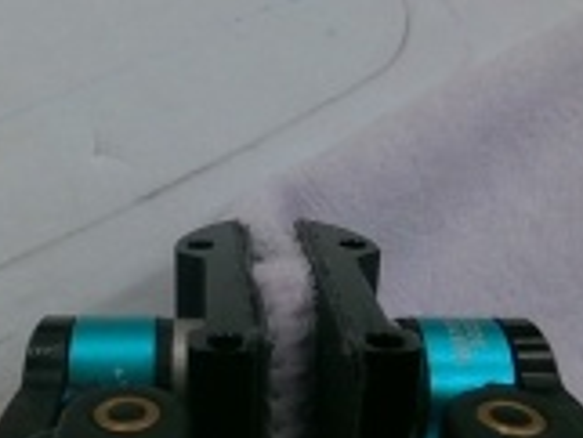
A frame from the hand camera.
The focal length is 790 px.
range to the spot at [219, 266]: 9.1 cm.
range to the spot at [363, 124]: 13.6 cm.
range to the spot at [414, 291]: 11.1 cm.
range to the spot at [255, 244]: 10.6 cm.
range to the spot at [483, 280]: 11.6 cm.
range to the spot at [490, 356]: 8.3 cm.
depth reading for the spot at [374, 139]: 13.0 cm.
